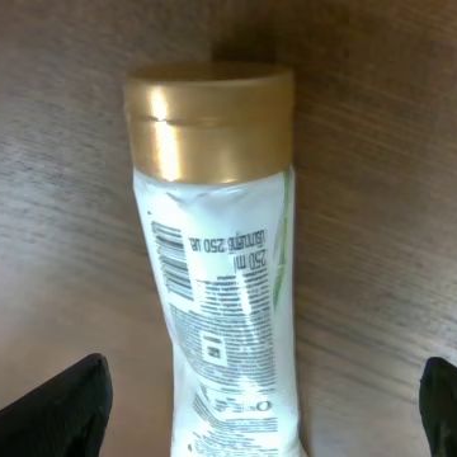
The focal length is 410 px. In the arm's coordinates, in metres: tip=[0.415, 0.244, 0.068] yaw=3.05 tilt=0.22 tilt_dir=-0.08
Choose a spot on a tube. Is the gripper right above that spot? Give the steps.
Tube: pixel (210, 109)
Where the gripper would land: (307, 239)
Offset right in the image ≈ -0.021 m
Offset up in the image ≈ 0.055 m
Image right, in the arm's axes = (cos(yaw), sin(yaw)) = (cos(3.05), sin(3.05)) = (-0.996, 0.091)
Image up, in the arm's axes = (-sin(yaw), cos(yaw)) = (-0.091, -0.996)
Move = offset right × image right + offset up × image up = -0.021 × (-0.996, 0.091) + 0.055 × (-0.091, -0.996) = (0.016, -0.057) m
Target = tip + move = (0.415, 0.244) + (0.016, -0.057) = (0.431, 0.187) m
Distance to move = √(0.016² + (-0.057)²) = 0.059 m
Lined up (within 0.02 m)? 0.059 ≥ 0.02, so no
